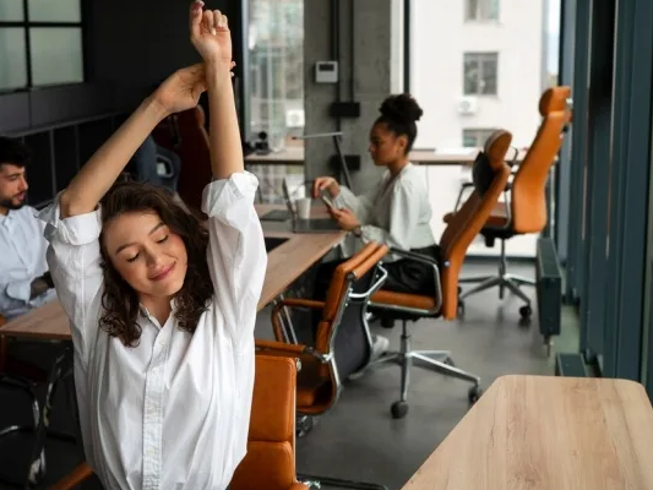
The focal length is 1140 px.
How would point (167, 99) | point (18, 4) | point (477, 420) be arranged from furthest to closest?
1. point (18, 4)
2. point (477, 420)
3. point (167, 99)

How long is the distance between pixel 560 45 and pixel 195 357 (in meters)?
6.58

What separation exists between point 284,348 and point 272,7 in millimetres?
5628

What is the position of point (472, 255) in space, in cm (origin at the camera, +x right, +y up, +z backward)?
(110, -8, -859)

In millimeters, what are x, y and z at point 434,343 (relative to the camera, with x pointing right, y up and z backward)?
(586, -536, -6202)

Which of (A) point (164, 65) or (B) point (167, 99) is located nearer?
(B) point (167, 99)

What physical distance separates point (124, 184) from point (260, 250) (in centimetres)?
34

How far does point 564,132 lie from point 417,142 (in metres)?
1.26

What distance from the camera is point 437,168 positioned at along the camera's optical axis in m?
8.61

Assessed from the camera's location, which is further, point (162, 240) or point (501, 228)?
point (501, 228)

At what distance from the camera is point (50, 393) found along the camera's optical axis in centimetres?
384

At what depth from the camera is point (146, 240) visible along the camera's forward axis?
2.29 m

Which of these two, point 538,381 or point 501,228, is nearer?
point 538,381

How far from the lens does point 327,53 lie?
680 cm

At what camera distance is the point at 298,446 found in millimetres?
4639

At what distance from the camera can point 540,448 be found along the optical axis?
2399 mm

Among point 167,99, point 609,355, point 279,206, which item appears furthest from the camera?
point 279,206

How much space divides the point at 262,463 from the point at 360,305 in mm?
1701

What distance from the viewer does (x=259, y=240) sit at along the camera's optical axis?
226 centimetres

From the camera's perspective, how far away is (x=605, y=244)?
17.4ft

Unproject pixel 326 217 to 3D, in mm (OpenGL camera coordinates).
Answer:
(0, 131, -5419)

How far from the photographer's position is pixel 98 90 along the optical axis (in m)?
8.65

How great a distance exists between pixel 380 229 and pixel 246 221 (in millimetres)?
2984
